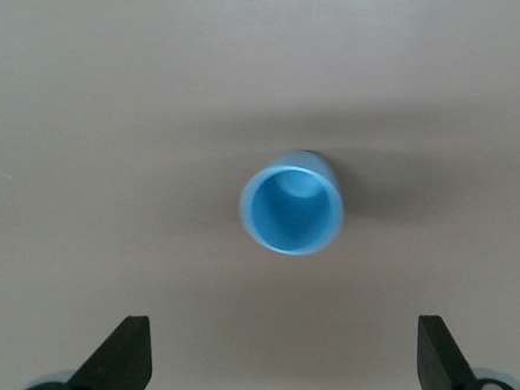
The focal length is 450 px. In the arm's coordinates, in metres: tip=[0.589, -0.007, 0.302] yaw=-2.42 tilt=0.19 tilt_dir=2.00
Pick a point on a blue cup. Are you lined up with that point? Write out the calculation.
Blue cup: at (291, 201)
Going straight down, the gripper lands at: (321, 135)
Gap right in the image ≈ -0.031 m
Gap up in the image ≈ -0.067 m
Image right, in the arm's axes = (cos(yaw), sin(yaw)) = (cos(-2.42), sin(-2.42)) = (-0.751, -0.661)
Image up, in the arm's axes = (-sin(yaw), cos(yaw)) = (0.661, -0.751)
Move = gap right * image right + gap up * image up = -0.031 * (-0.751, -0.661) + (-0.067) * (0.661, -0.751) = (-0.021, 0.071) m
Target = tip + move = (0.589, -0.007) + (-0.021, 0.071) = (0.568, 0.064) m
Distance to move = sqrt((-0.021)^2 + 0.071^2) = 0.074 m
Lined up (within 0.02 m)? 0.074 >= 0.02, so no
